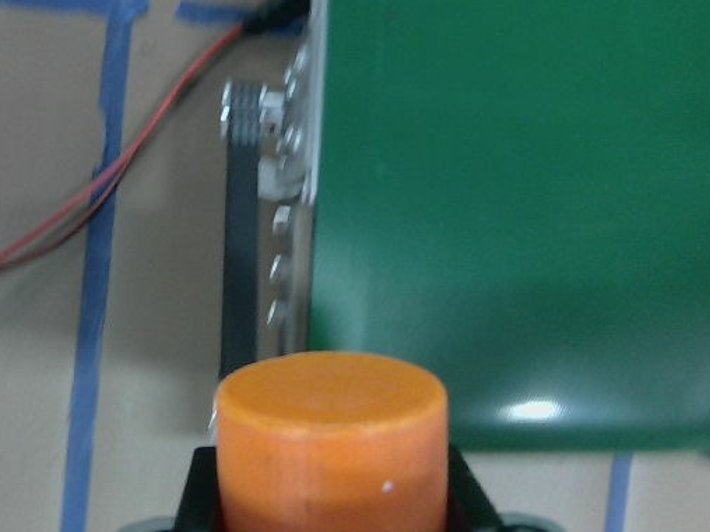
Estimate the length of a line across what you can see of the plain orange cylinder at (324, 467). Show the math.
Actual span ≈ 4.6 cm
Opposite edges: (218, 467), (446, 467)
Span in the image = 446 − 218 = 228 px
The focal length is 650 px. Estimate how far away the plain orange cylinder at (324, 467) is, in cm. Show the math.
Distance from the camera = focal length × actual span / span in the image = 650 × 4.6 / 228 = 13.1 cm
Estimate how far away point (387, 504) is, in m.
0.121
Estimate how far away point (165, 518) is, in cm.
26.7
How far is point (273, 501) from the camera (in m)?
0.123
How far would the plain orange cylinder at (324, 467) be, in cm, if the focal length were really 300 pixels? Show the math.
Distance from the camera = focal length × actual span / span in the image = 300 × 4.6 / 228 = 6.1 cm
